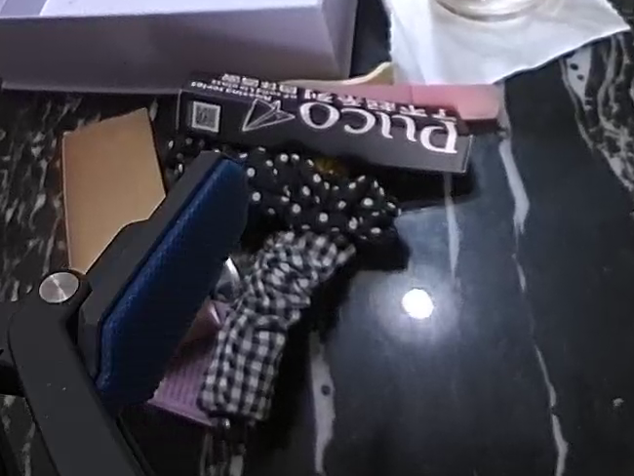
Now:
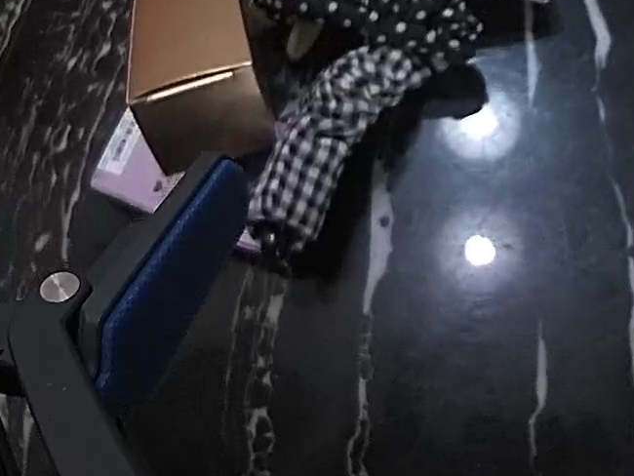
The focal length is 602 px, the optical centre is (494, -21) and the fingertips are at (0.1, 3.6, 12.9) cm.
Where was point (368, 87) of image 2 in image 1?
[297, 281]
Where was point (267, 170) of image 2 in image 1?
[214, 365]
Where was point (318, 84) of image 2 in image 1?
[250, 279]
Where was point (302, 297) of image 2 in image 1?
[259, 459]
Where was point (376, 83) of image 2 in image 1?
[305, 276]
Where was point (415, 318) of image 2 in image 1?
out of view
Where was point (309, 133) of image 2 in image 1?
[247, 330]
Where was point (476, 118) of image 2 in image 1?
[403, 290]
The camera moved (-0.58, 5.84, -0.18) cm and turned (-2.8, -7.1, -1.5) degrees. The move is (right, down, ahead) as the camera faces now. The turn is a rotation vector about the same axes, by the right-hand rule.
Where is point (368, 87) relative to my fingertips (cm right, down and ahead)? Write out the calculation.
Same point in image 1: (297, 281)
Lens distortion: too large to triangulate
Estimated depth ≈ 19.6 cm
Right of the camera = (x − centre x) × depth ÷ focal length = (368 − 494) × 19.6 ÷ 602 = -4.1 cm
Down from the camera = (y − centre y) × depth ÷ focal length = (87 − (-21)) × 19.6 ÷ 602 = 3.5 cm
From the fingertips = (right, down, depth) − fingertips = (-4.1, 3.5, 19.6) − (0.1, 3.6, 12.9) = (-4.2, -0.1, 6.7) cm
Between the fingers? no
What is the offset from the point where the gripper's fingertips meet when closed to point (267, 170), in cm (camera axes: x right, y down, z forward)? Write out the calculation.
Same point in image 1: (214, 365)
Lens distortion: too large to triangulate
Estimated depth ≈ 17.2 cm
Right of the camera ≈ -7.1 cm
Down from the camera ≈ 6.0 cm
From the fingertips = (right, down, depth) − fingertips = (-7.1, 6.0, 17.2) − (0.1, 3.6, 12.9) = (-7.2, 2.4, 4.3) cm
Between the fingers? no
